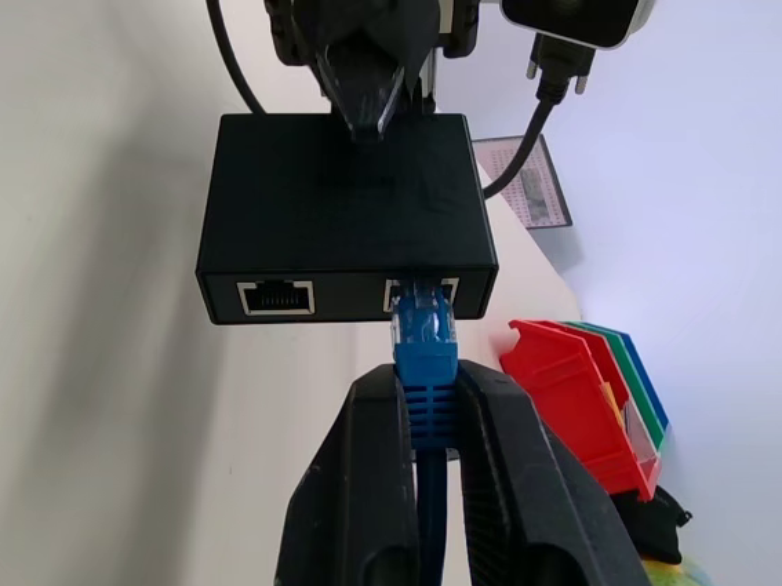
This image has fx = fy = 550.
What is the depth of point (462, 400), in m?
0.09
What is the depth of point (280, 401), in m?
0.24
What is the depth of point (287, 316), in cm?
12.7
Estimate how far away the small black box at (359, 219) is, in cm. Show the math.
Real size ~ 6.3 cm
Endpoints: (204, 219), (487, 219)
Size in pixels = 487 - 204 = 283 px
Depth = focal length * real size / size in pixels = 550 * 6.3 / 283 = 12.2 cm
